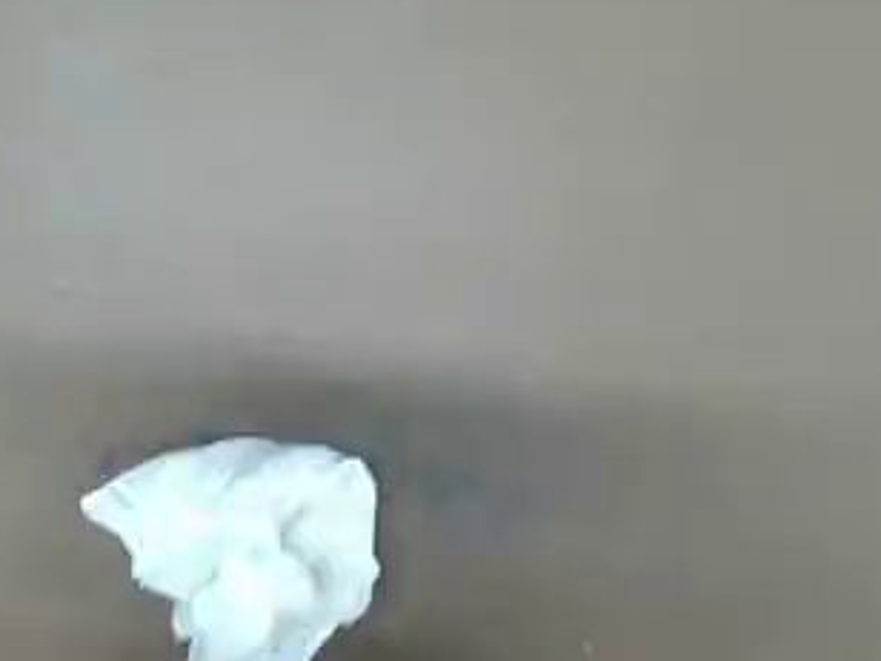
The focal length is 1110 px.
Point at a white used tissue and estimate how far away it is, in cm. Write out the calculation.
Location: (253, 533)
Edges: (172, 614), (375, 492)
Apparent size = √((375 - 172)² + (614 - 492)²) = 237 px
Real size ≈ 6.7 cm
Distance from the camera = focal length × real size / apparent size = 1110 × 6.7 / 237 = 31.4 cm
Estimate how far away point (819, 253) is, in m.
0.331
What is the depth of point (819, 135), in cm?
32.6
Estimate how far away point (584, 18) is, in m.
0.318
